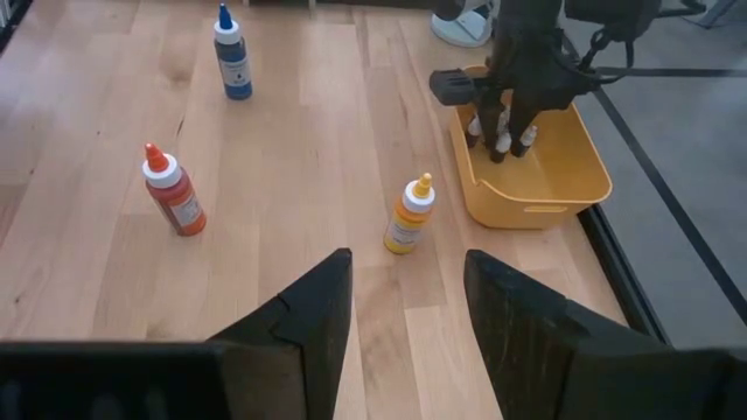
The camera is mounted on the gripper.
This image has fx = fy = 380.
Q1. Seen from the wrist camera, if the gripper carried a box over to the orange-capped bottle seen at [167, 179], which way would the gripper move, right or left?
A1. left

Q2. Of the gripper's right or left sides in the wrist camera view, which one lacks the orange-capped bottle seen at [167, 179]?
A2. right

